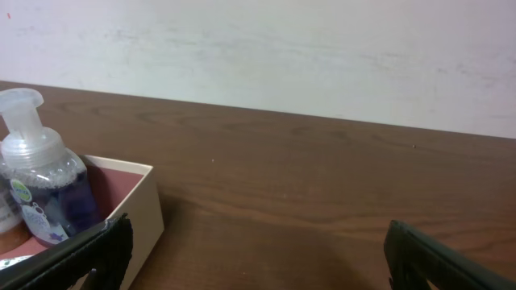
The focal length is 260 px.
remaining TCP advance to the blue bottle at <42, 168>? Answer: 119 mm
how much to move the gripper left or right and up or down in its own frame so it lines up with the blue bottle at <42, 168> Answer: 183 mm to the left / 40 mm down
